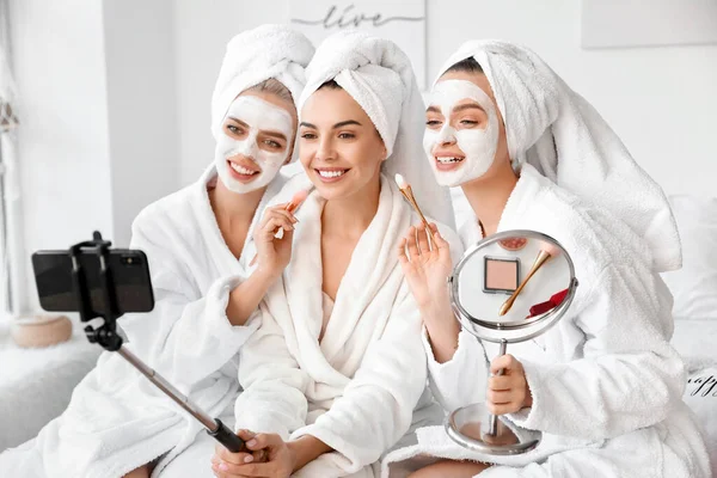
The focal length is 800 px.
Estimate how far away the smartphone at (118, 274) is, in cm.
79.3
